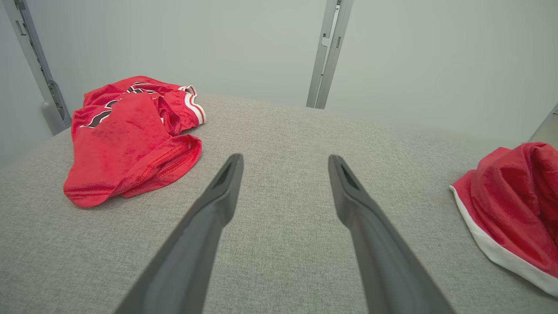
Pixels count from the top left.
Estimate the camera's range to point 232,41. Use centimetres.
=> 71.7 cm.
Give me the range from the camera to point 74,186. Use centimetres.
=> 20.0 cm.
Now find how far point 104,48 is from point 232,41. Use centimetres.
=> 46.4 cm.
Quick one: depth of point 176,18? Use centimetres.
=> 68.3 cm.
